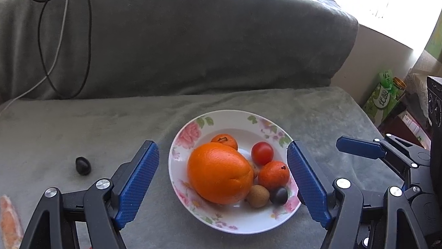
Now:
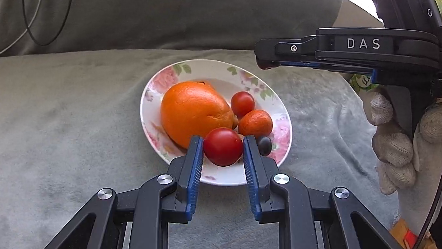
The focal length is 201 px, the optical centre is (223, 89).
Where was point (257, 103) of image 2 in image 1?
[275, 151]
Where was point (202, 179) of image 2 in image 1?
[225, 229]
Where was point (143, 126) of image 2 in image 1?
[173, 184]
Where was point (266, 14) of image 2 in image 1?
[283, 53]
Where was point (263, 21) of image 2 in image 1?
[281, 59]
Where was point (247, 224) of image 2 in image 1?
out of view
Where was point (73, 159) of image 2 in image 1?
hidden
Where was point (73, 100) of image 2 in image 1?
[102, 152]
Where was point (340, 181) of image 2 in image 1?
hidden
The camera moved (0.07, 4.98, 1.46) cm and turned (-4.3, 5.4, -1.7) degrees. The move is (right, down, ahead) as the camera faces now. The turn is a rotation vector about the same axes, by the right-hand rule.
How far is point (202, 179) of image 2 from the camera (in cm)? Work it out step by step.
Same point in image 1: (225, 229)
Lens distortion: too large to triangulate
Depth by eye ≈ 15.7 cm
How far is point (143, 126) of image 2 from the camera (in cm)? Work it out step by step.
Same point in image 1: (173, 184)
Lens distortion: too large to triangulate
Depth by eye ≈ 17.6 cm
